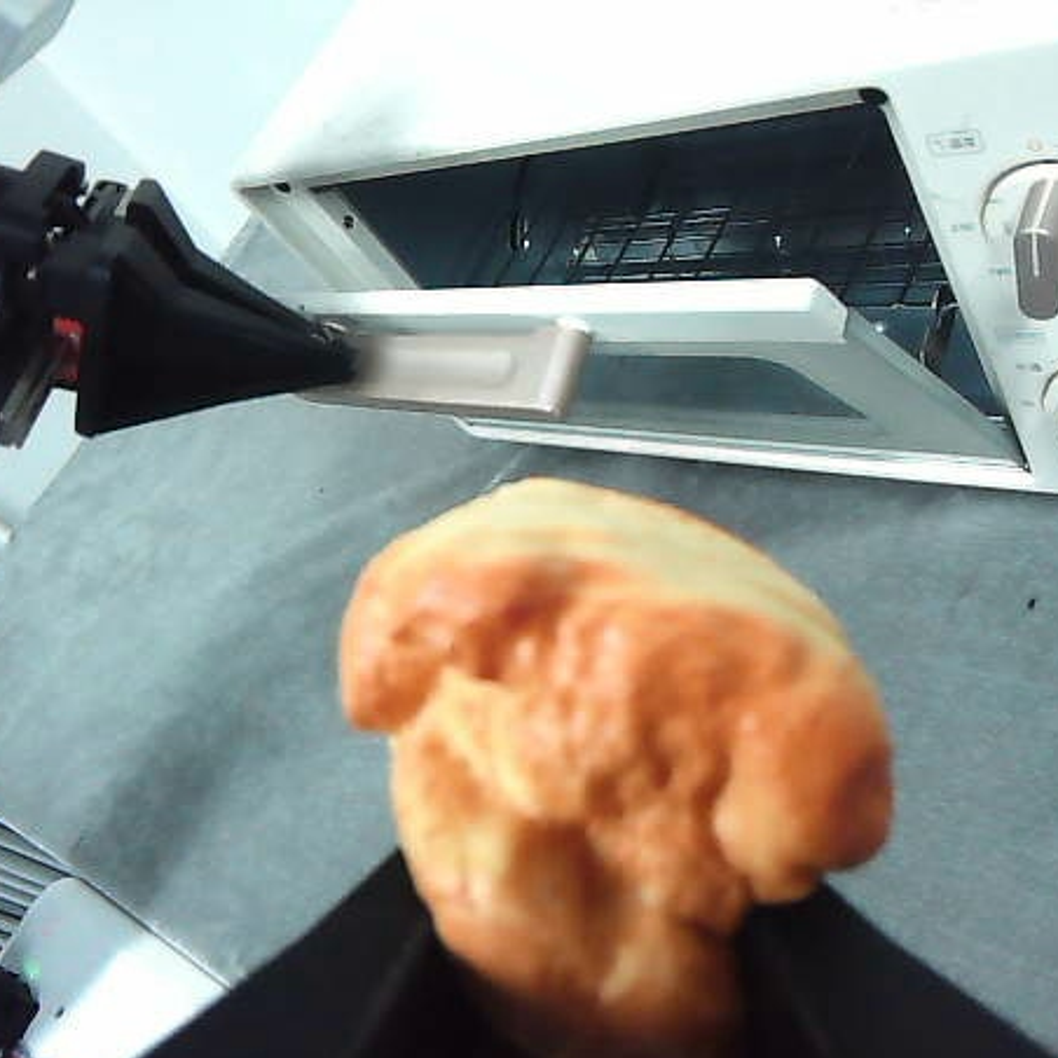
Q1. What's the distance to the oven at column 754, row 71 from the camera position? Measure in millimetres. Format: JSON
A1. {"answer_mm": 275}

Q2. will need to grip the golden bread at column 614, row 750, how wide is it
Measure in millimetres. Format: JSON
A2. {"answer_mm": 41}

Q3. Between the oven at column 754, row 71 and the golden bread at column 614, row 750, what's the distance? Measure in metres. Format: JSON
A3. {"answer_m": 0.245}

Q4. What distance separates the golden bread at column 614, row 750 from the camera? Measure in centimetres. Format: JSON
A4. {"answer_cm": 7.9}

